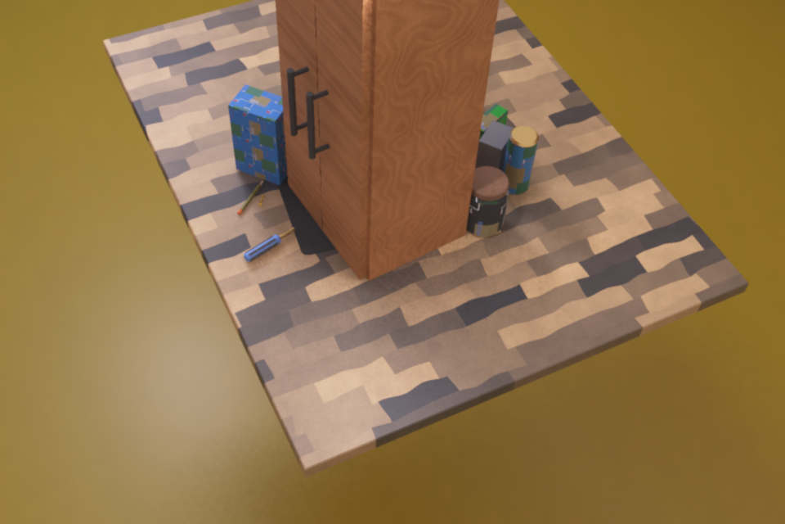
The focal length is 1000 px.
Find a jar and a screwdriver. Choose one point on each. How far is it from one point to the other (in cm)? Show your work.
Jar: at (487, 201), depth ≈ 173.1 cm
Screwdriver: at (265, 246), depth ≈ 175.3 cm
Difference in the image plane ≈ 39.6 cm
Depth difference = 175.3 − 173.1 = 2.2 cm
Distance = √(difference in the image plane² + depth difference²) = √(39.6² + 2.2²) = 39.7 cm
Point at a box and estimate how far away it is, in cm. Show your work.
Pixel: (258, 134)
Edges: (254, 88), (260, 178)
Apparent size = √((260 − 254)² + (178 − 88)²) = 90 px
Physical size ≈ 17.4 cm
Depth = focal length × physical size / apparent size = 1000 × 17.4 / 90 = 193.3 cm
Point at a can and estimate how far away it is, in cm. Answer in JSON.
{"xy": [520, 158], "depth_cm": 179.0}
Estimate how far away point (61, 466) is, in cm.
245.4
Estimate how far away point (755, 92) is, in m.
3.381
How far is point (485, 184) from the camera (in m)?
1.733
